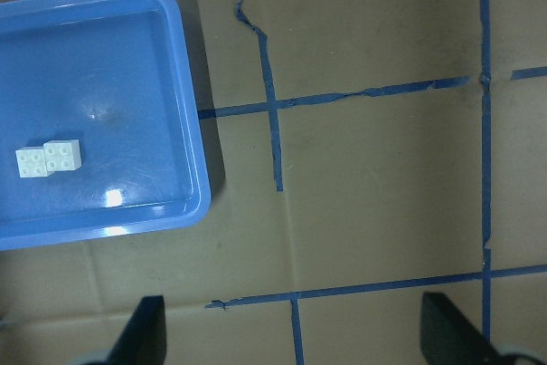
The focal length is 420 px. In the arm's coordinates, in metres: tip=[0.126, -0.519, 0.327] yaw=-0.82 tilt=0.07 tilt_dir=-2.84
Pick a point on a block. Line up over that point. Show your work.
Block: pixel (61, 153)
Where the gripper would land: (279, 156)
Error right in the picture ≈ -0.245 m
Error up in the picture ≈ 0.010 m
Picture right, in the arm's axes = (cos(yaw), sin(yaw)) = (cos(-0.82), sin(-0.82)) = (0.682, -0.731)
Picture up, in the arm's axes = (-sin(yaw), cos(yaw)) = (0.731, 0.682)
Move = error right × picture right + error up × picture up = -0.245 × (0.682, -0.731) + 0.010 × (0.731, 0.682) = (-0.160, 0.186) m
Goal = tip + move = (0.126, -0.519) + (-0.160, 0.186) = (-0.034, -0.333) m
Distance to move = √((-0.160)² + 0.186²) = 0.245 m
Lined up before the move (within 0.02 m)? 0.245 ≥ 0.02, so no
